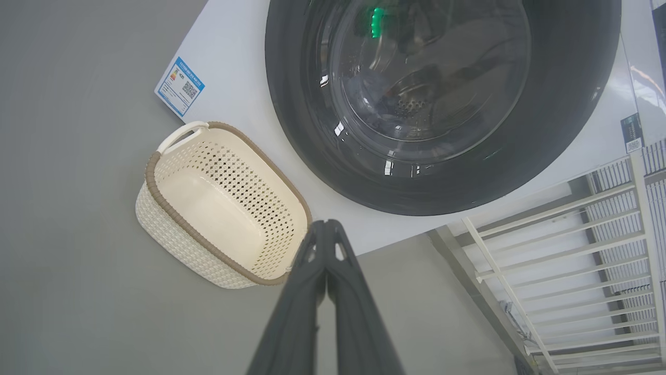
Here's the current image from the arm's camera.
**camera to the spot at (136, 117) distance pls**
0.48 m or so.

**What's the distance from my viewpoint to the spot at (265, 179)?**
About 0.53 m from the camera.

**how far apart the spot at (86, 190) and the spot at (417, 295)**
About 1.11 m apart.

